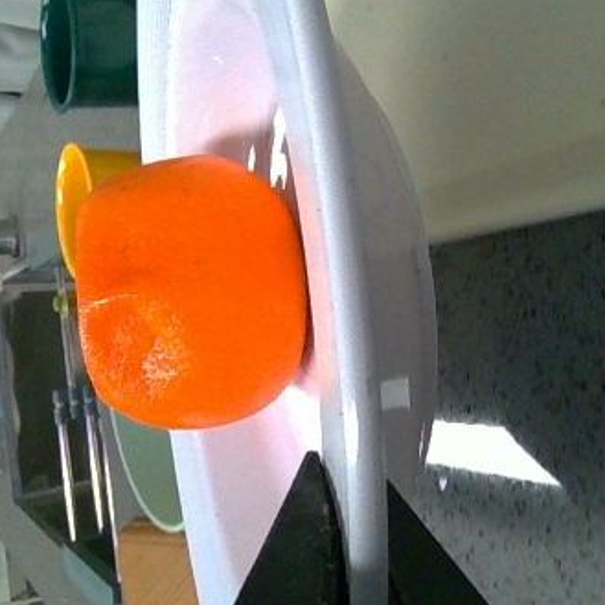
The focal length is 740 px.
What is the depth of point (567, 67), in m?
0.19
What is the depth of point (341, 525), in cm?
8.2
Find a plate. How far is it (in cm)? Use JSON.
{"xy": [245, 79], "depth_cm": 18.4}
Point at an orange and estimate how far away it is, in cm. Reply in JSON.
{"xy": [192, 289], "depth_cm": 13.5}
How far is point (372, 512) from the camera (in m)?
0.07
